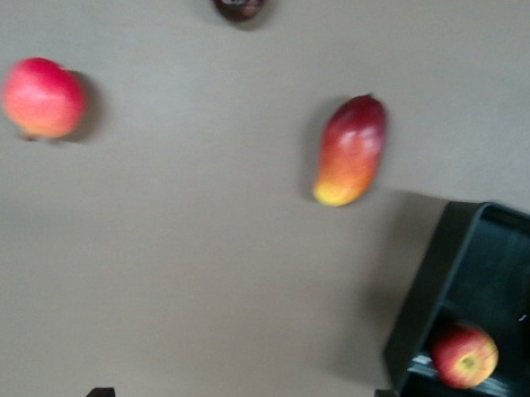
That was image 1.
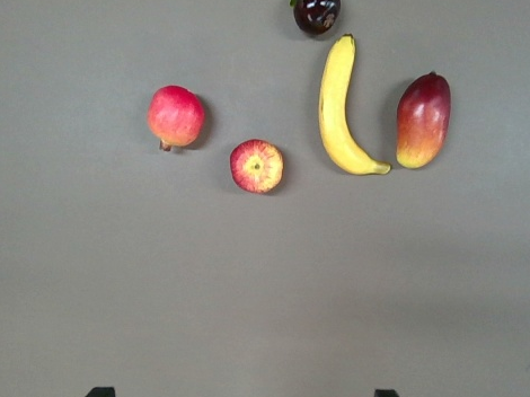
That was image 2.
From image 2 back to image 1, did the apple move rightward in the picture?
Yes.
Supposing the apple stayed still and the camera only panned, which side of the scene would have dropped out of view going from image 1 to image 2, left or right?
Left.
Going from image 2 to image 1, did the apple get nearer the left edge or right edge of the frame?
Right edge.
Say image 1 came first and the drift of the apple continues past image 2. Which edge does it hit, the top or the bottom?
The top.
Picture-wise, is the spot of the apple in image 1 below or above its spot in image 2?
Below.
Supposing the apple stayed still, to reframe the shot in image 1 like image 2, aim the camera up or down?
Down.
